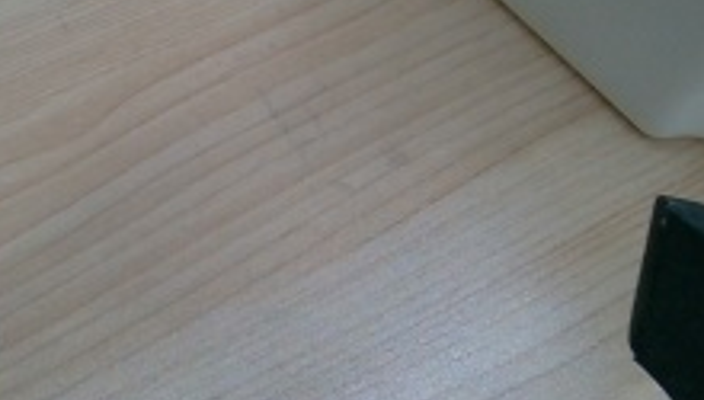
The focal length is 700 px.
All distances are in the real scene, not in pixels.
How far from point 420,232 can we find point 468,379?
0.121 ft

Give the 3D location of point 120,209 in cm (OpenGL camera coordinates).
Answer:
(-6.1, -0.3, -17.6)

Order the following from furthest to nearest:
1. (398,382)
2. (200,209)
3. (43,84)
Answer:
(43,84) → (200,209) → (398,382)

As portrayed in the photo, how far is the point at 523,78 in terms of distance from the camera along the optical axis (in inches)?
7.89

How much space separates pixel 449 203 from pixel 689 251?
0.088m

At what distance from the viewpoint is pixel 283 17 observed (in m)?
0.213

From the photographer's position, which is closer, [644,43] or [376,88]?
[644,43]

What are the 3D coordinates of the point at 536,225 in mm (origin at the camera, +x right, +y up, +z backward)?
(43, -6, -176)

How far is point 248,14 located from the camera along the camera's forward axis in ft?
0.700

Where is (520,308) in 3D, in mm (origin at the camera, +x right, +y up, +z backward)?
(37, -24, -165)

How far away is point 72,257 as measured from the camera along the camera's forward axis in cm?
16.9

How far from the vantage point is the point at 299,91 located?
19.7 centimetres

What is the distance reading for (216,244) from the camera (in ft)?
0.564

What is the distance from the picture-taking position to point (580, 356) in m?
0.160

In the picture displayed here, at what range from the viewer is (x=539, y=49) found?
0.206 m

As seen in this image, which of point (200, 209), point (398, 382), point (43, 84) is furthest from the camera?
point (43, 84)

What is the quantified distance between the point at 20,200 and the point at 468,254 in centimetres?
11.7

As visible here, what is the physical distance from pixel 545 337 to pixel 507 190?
0.038 metres

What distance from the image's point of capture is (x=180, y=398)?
152mm

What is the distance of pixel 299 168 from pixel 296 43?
0.147 ft

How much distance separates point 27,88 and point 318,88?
88 mm

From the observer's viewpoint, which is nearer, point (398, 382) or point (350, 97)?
point (398, 382)
